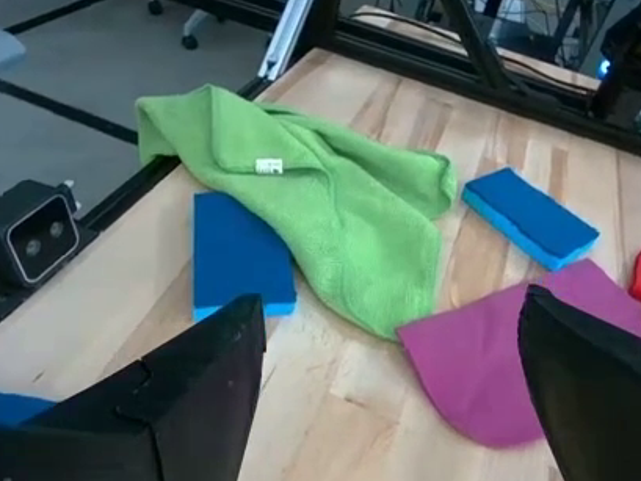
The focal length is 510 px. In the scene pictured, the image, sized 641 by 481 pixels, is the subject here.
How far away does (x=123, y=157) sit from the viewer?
1705 mm

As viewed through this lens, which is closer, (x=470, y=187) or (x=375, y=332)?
(x=375, y=332)

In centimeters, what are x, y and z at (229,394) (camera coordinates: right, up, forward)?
(-1.5, -2.5, 8.4)

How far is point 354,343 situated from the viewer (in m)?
0.33

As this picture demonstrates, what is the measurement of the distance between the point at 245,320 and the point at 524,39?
112.24 inches

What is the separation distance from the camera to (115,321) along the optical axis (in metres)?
0.31

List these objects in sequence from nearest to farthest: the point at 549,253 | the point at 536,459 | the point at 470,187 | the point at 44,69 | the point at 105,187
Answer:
the point at 536,459, the point at 549,253, the point at 470,187, the point at 105,187, the point at 44,69

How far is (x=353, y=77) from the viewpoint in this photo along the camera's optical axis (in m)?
0.58

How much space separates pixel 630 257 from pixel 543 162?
135 millimetres

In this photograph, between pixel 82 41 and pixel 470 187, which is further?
pixel 82 41

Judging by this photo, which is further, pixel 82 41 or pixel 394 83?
pixel 82 41

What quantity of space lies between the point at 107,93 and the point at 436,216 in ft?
6.07

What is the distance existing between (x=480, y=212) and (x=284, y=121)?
0.18m

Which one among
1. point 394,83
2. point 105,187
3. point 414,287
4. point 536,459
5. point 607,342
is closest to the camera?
point 607,342

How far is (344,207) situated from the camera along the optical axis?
0.40 meters

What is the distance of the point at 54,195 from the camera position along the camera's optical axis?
0.998 ft

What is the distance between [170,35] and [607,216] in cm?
230.7

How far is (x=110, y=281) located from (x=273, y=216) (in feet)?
0.37

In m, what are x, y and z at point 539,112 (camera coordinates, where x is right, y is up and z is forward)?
(0.250, 0.146, 0.565)

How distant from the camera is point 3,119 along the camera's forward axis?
175.7 cm

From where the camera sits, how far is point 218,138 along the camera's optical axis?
402 mm

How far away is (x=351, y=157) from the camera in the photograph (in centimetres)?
42.5

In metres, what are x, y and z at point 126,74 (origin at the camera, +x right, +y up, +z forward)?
(-0.770, 0.662, 2.069)
